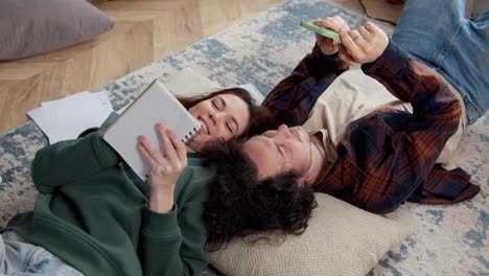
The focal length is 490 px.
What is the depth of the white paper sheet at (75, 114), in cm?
150.0
